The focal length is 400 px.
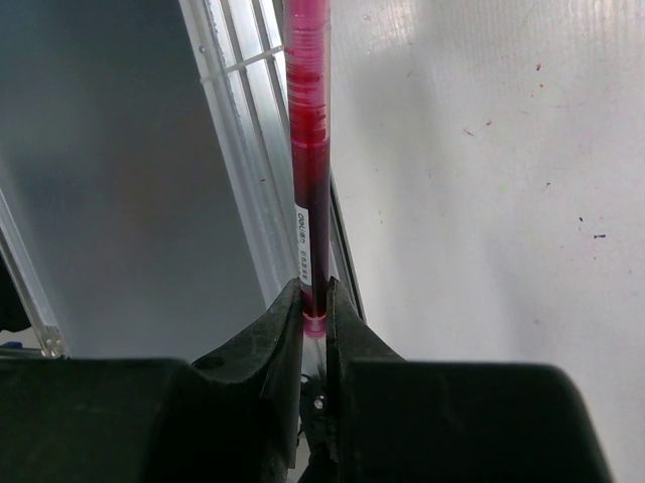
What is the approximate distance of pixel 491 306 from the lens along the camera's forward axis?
0.302 m

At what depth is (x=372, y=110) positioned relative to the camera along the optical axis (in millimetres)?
296

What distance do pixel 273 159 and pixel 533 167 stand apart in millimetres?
204

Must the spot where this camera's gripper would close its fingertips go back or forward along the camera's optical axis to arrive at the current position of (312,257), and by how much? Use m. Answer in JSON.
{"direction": "back", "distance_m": 0.031}

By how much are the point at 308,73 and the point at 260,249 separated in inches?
12.22

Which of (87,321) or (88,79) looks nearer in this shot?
(88,79)

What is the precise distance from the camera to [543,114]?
24.9cm

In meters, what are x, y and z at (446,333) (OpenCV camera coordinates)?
(0.096, 0.078, 0.325)

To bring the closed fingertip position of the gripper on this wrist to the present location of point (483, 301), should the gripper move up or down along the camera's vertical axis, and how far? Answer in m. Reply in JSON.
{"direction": "down", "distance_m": 0.029}

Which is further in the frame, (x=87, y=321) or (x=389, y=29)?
(x=87, y=321)

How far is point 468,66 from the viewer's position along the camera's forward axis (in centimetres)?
26.0

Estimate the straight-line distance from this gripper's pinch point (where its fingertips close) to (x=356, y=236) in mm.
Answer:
189

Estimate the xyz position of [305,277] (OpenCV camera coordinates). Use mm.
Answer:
(-8, 12, 126)

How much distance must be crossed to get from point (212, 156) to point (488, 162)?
0.245 m

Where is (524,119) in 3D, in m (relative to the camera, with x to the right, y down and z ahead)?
(0.126, -0.078, 0.255)

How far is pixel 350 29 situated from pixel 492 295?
0.223 meters

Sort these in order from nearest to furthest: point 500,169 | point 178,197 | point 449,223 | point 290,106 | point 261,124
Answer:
1. point 290,106
2. point 500,169
3. point 449,223
4. point 261,124
5. point 178,197

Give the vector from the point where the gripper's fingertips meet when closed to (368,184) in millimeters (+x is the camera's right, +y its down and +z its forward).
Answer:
(36, -62, 166)

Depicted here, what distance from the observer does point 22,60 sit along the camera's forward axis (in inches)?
17.86

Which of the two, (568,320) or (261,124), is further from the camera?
(261,124)

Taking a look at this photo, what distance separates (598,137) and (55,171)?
0.566 metres

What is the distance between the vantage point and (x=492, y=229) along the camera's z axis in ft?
0.933

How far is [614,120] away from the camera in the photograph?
234 millimetres

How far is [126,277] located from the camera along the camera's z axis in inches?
19.36

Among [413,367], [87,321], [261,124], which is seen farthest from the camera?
[87,321]

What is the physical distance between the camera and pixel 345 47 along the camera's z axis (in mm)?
291

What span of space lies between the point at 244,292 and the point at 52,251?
0.331 m
